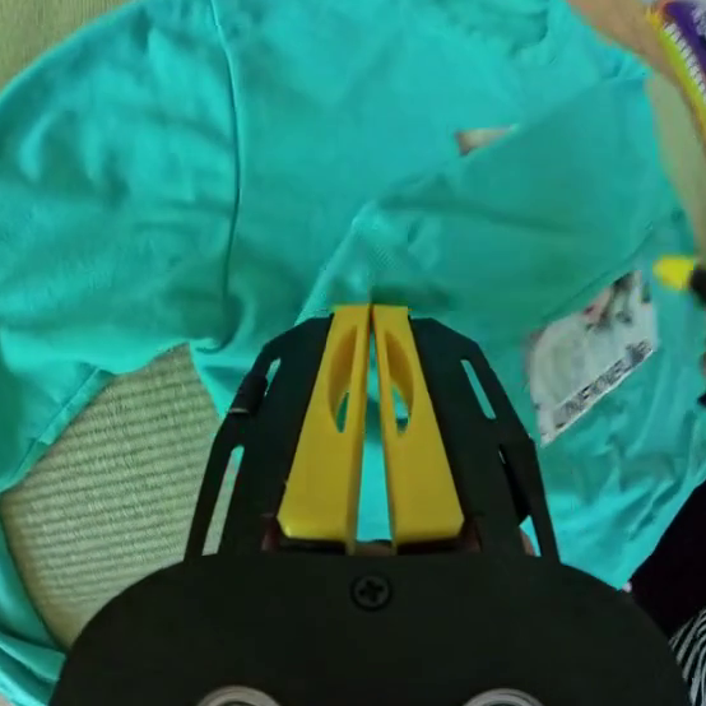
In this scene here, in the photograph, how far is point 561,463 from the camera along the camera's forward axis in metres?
0.276

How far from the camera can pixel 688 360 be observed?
370 mm

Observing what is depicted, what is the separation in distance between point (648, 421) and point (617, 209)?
0.244 m

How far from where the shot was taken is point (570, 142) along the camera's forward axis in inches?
10.41

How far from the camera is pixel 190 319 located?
0.548ft

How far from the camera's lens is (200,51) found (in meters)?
0.162

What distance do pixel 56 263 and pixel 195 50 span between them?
0.152 m

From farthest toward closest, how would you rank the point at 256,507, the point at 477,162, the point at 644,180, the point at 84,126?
the point at 644,180, the point at 477,162, the point at 84,126, the point at 256,507

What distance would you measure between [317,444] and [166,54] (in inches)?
9.45

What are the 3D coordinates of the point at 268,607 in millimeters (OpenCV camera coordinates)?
(-14, 40, 48)

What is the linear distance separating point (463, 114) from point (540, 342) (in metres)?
0.190

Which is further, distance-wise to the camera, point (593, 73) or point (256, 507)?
point (593, 73)

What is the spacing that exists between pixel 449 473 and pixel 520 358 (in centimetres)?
21.3

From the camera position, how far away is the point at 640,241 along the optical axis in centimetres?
31.1

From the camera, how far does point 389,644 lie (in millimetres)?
43

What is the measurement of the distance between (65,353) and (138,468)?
7.6 cm

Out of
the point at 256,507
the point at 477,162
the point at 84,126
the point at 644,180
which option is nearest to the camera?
the point at 256,507

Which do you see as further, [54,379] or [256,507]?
[54,379]

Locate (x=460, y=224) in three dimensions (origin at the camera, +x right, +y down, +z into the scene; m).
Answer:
(0.073, -0.087, 0.227)

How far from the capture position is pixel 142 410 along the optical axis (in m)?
0.180

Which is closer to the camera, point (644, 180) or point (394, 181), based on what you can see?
point (394, 181)

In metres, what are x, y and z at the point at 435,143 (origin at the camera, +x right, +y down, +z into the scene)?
(0.057, -0.147, 0.222)

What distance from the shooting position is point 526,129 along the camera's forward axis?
9.69 inches
